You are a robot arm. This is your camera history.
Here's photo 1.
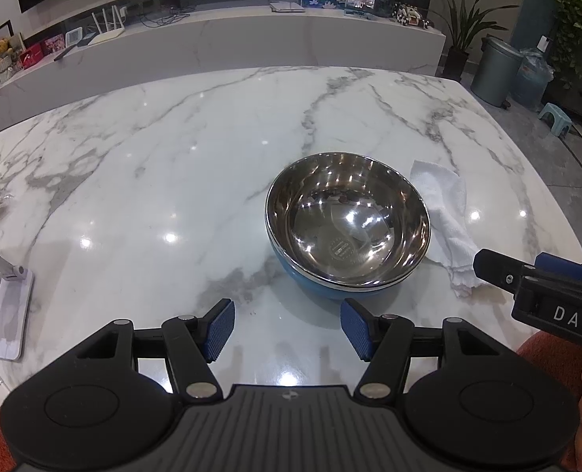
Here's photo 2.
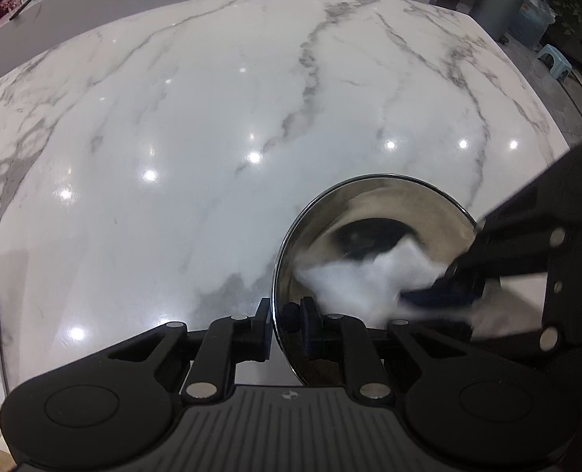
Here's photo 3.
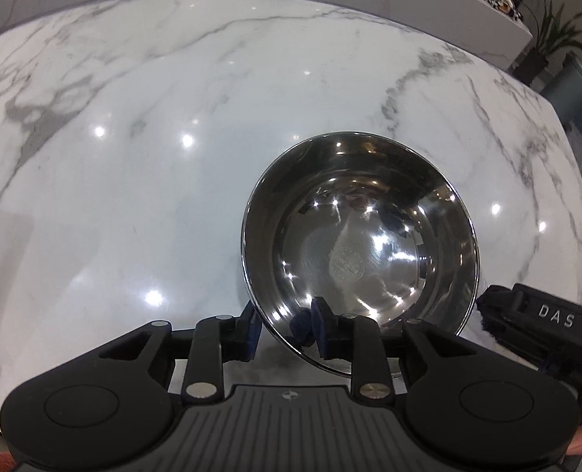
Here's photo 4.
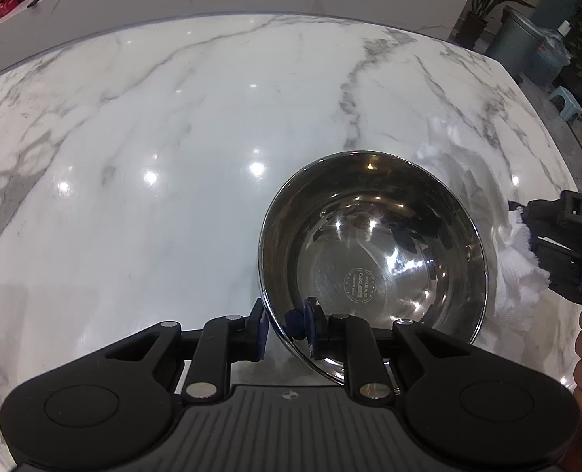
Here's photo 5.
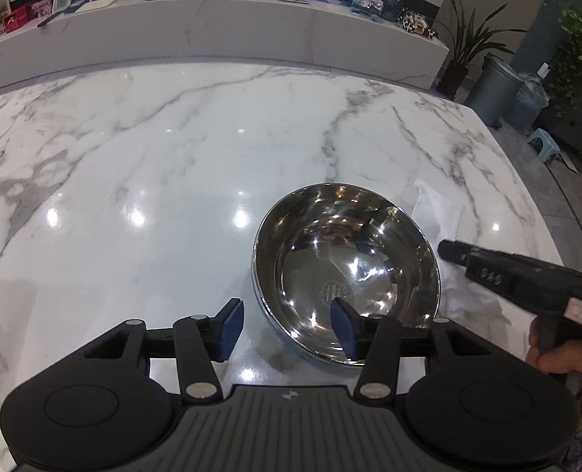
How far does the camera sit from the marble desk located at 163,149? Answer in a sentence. It's 289 mm away.
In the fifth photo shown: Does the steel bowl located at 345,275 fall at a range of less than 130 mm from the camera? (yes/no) No
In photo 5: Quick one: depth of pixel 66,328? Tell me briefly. 177 mm or so.
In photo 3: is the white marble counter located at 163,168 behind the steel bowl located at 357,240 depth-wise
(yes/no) Yes
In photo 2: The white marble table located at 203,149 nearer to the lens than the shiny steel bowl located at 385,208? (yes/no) No
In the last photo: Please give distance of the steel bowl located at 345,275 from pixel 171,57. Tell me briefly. Looks like 1395 mm.
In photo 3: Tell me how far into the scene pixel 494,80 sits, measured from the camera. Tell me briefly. Estimated at 329 mm.
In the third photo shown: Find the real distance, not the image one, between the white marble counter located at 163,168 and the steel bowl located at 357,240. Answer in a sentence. The distance is about 151 mm.
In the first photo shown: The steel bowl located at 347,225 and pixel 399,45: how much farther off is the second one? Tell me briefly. About 992 mm further away.
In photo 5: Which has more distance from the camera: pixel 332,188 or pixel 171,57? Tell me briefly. pixel 171,57
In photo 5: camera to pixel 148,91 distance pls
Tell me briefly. Roughly 341 mm from the viewpoint.
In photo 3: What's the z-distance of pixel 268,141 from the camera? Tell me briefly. Somewhere near 226 mm.
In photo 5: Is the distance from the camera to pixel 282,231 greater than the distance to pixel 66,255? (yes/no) No
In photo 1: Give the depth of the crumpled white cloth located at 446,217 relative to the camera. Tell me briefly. Roughly 266 mm from the viewpoint.
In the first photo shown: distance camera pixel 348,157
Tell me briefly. Depth: 242 mm.
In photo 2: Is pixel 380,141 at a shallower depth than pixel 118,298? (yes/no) No
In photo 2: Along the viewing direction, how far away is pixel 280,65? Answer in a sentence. Its depth is about 271 mm.
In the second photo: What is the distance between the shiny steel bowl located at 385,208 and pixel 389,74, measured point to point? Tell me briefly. About 206 mm.
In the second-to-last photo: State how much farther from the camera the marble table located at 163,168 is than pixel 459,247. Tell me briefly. by 51 mm
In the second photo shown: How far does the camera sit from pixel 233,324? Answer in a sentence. That's 95 mm.
